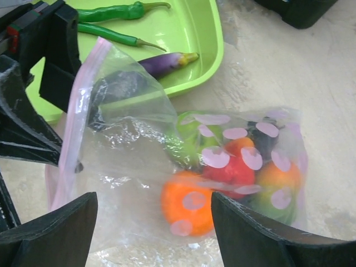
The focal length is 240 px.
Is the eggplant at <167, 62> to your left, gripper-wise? No.
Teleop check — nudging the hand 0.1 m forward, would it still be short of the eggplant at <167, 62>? Yes.
